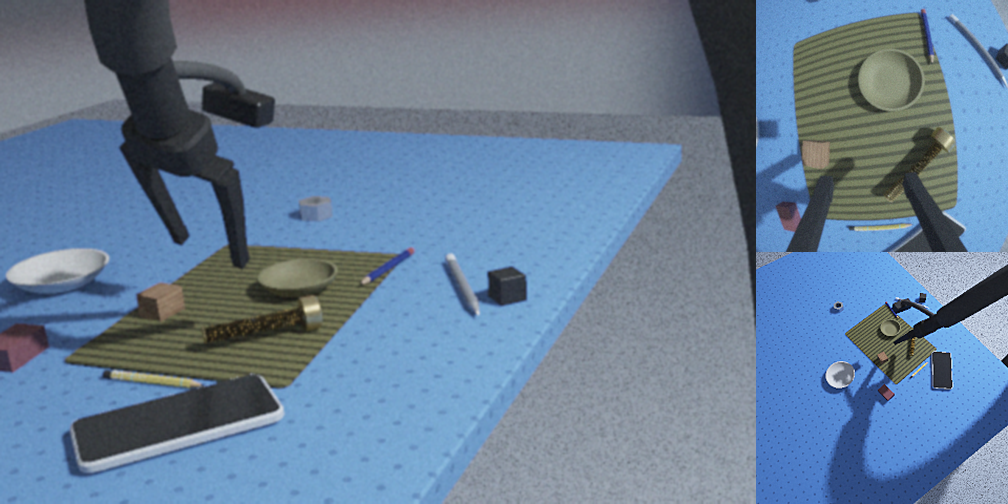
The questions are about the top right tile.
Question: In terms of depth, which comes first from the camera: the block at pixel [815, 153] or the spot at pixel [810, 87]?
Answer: The block at pixel [815, 153]

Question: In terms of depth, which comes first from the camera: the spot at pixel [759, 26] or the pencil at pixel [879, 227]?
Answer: The pencil at pixel [879, 227]

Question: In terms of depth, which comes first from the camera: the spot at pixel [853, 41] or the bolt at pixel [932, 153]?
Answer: The bolt at pixel [932, 153]

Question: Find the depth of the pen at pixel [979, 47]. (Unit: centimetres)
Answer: About 17.6 centimetres

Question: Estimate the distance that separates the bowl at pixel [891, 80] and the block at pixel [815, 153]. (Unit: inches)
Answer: About 5.2 inches

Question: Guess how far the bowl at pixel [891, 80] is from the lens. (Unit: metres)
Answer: About 0.183 metres

